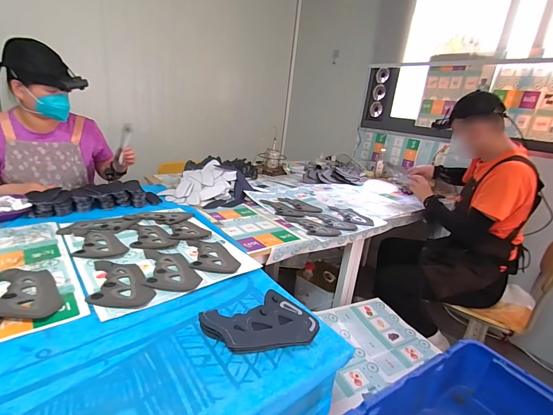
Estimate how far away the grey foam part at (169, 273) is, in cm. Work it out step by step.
Edges: (143, 250), (201, 281)
True span ~ 16.2 cm
Span in pixels = sqrt((201 - 143)**2 + (281 - 250)**2) = 66 px
Focal length ~ 300 px
Depth = focal length * true span / span in pixels = 300 * 16.2 / 66 = 73.6 cm
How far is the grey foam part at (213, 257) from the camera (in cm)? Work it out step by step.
Edges: (190, 263), (240, 267)
True span ~ 13.6 cm
Span in pixels = sqrt((240 - 190)**2 + (267 - 263)**2) = 50 px
Depth = focal length * true span / span in pixels = 300 * 13.6 / 50 = 81.6 cm
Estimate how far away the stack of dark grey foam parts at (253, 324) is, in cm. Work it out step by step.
Edges: (201, 330), (310, 313)
True span ~ 21.0 cm
Span in pixels = sqrt((310 - 201)**2 + (330 - 313)**2) = 110 px
Depth = focal length * true span / span in pixels = 300 * 21.0 / 110 = 57.3 cm
